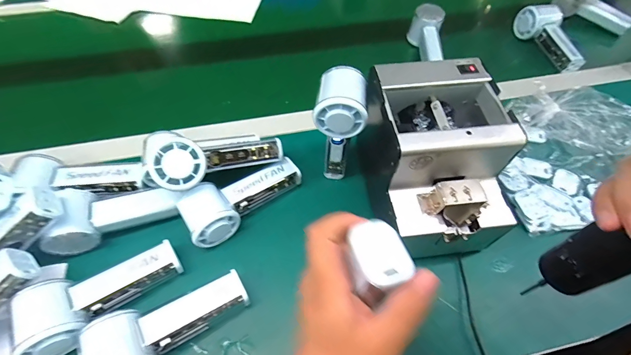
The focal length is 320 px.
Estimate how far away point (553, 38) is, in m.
0.571
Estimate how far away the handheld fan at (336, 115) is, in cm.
38.7
